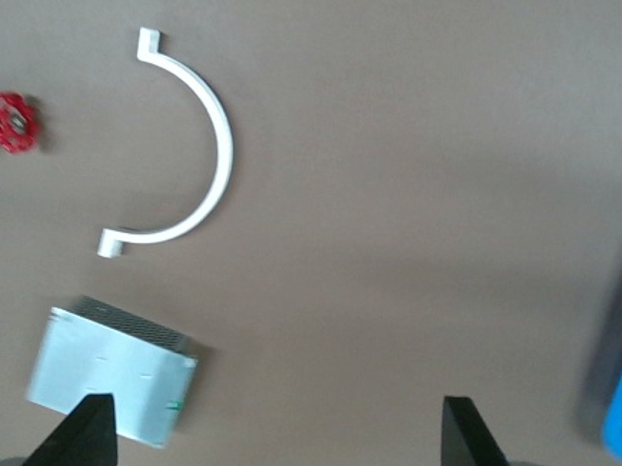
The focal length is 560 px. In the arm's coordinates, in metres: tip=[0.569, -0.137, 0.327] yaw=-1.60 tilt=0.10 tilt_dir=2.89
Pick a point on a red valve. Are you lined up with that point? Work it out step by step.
Red valve: pixel (12, 120)
Where the gripper would land: (309, 217)
Error right in the image ≈ -0.240 m
Error up in the image ≈ 0.090 m
Image right, in the arm's axes = (cos(yaw), sin(yaw)) = (cos(-1.60), sin(-1.60)) = (-0.029, -1.000)
Image up, in the arm's axes = (-sin(yaw), cos(yaw)) = (1.000, -0.029)
Move = error right × image right + error up × image up = -0.240 × (-0.029, -1.000) + 0.090 × (1.000, -0.029) = (0.097, 0.237) m
New position = tip + move = (0.569, -0.137) + (0.097, 0.237) = (0.666, 0.100) m
Distance to move = √(0.097² + 0.237²) = 0.256 m
Lined up (within 0.02 m)? 0.256 ≥ 0.02, so no
